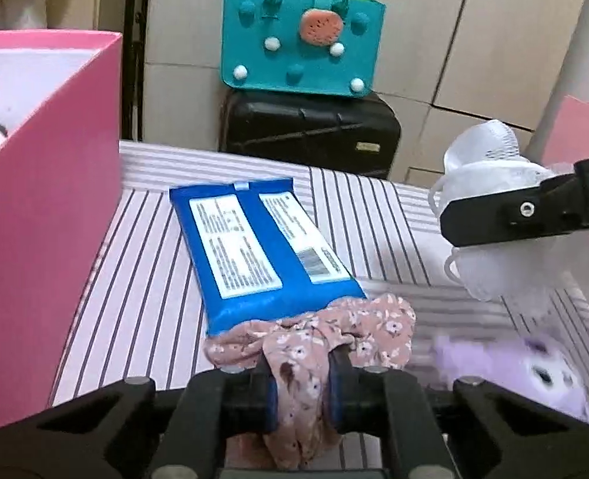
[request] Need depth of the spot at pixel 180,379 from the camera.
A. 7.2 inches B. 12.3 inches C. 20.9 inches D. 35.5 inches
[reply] A.
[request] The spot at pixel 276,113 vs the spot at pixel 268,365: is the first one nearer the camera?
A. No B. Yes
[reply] A.
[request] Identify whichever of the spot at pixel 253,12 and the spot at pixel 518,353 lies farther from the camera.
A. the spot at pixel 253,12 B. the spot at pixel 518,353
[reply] A.
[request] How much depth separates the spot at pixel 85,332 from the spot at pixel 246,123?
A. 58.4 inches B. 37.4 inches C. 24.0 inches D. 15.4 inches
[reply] C.
